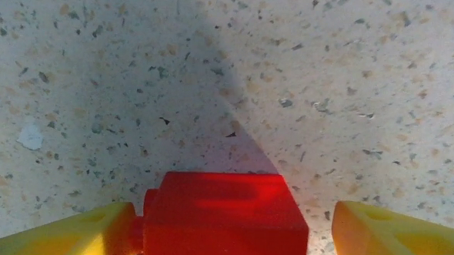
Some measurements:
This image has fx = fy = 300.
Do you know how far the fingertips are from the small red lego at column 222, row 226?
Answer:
1.0 in
